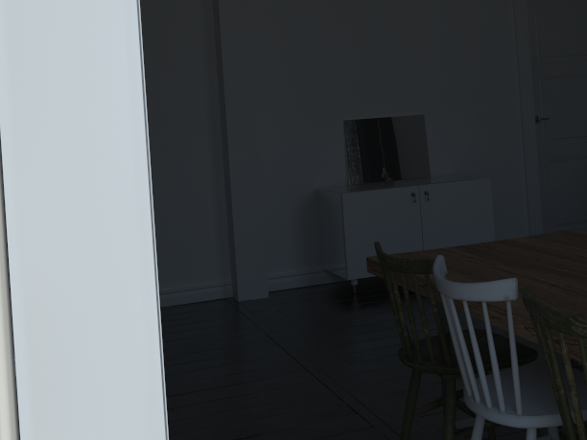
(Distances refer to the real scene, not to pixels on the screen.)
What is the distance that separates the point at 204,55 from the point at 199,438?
128 inches

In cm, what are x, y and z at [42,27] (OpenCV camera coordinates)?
(-8, -6, 28)

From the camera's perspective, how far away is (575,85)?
7.17 metres

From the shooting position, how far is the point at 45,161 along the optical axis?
0.29 meters

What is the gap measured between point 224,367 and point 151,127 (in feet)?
7.02

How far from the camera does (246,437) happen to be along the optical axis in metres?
3.68

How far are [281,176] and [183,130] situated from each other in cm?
82

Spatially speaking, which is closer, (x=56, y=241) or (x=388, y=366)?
(x=56, y=241)

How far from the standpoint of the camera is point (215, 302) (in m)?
6.28

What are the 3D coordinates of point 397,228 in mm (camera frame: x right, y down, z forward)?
(752, 61, 6134)

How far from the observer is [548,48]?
7.06 m

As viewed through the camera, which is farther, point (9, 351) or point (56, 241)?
point (9, 351)

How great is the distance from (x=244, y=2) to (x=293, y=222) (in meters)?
1.70

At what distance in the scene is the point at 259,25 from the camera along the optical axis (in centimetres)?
625

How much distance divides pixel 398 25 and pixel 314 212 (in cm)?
163

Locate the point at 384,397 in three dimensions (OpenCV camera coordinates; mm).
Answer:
(418, 803, 3993)

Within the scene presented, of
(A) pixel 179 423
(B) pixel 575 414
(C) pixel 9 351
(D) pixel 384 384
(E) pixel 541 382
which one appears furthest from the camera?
(D) pixel 384 384

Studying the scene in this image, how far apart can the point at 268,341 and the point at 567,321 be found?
3.23 m

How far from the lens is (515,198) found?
7037 mm

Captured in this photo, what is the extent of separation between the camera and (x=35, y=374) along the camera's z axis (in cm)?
30

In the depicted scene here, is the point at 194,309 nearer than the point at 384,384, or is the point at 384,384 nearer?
the point at 384,384

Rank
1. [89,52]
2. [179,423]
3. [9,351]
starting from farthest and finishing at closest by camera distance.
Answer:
1. [179,423]
2. [9,351]
3. [89,52]

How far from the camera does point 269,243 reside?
254 inches
